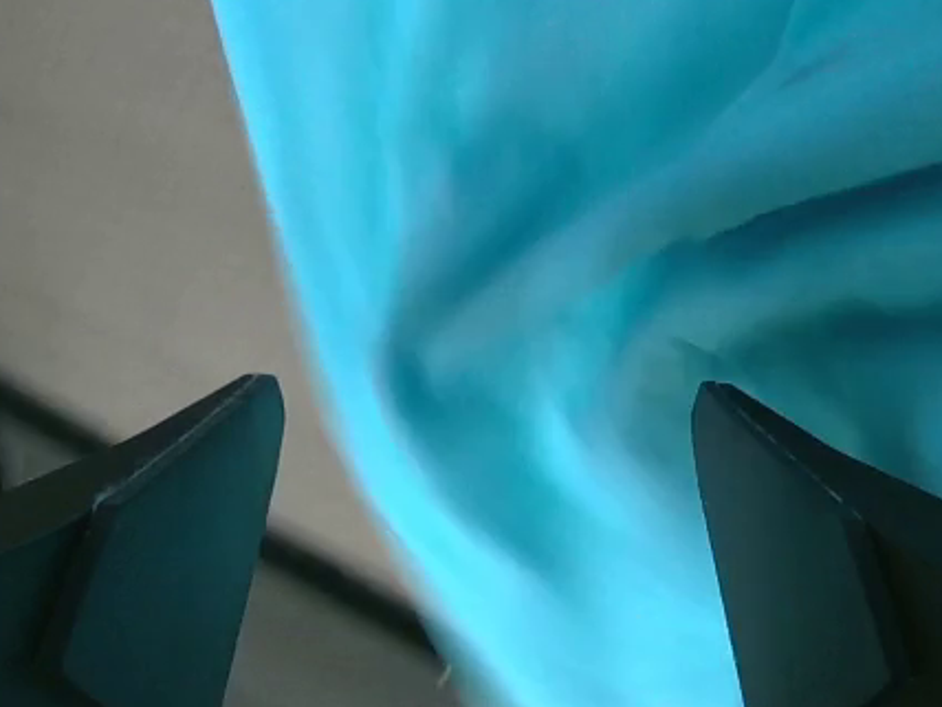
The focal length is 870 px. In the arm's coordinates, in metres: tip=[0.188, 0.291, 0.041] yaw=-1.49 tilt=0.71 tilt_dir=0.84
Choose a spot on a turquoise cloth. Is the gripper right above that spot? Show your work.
Turquoise cloth: at (659, 82)
Where the gripper would land: (546, 355)
Offset right in the image ≈ 0.017 m
Offset up in the image ≈ 0.053 m
Image right, in the arm's axes = (cos(yaw), sin(yaw)) = (cos(-1.49), sin(-1.49)) = (0.081, -0.997)
Image up, in the arm's axes = (-sin(yaw), cos(yaw)) = (0.997, 0.081)
Move = offset right × image right + offset up × image up = 0.017 × (0.081, -0.997) + 0.053 × (0.997, 0.081) = (0.054, -0.013) m
New position = tip + move = (0.188, 0.291) + (0.054, -0.013) = (0.242, 0.278) m
Length of the move = √(0.054² + (-0.013)²) = 0.056 m
Lined up (within 0.02 m)? 0.056 ≥ 0.02, so no
